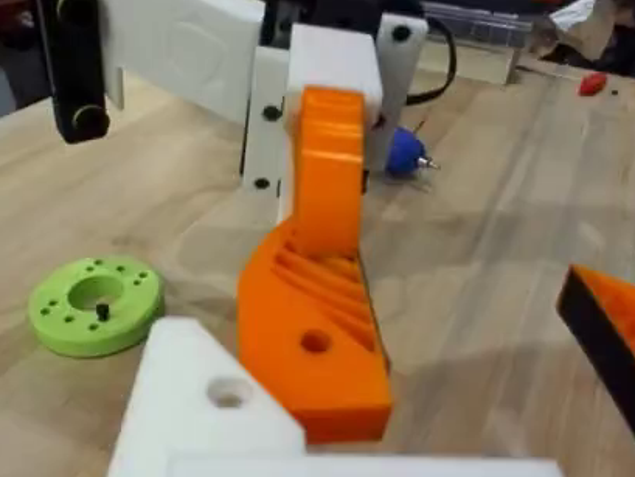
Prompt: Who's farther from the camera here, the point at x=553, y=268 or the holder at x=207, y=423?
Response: The point at x=553, y=268.

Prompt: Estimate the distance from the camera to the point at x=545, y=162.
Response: Approx. 63.3 centimetres.

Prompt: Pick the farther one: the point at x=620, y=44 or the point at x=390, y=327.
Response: The point at x=620, y=44.

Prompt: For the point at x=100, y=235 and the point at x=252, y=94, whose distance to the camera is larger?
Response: The point at x=100, y=235.

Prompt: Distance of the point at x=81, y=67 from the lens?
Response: Approx. 30.5 centimetres.

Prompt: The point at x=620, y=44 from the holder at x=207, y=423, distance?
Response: Approx. 188.9 centimetres.

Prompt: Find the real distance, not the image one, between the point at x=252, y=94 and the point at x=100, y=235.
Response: Approx. 27.7 centimetres.

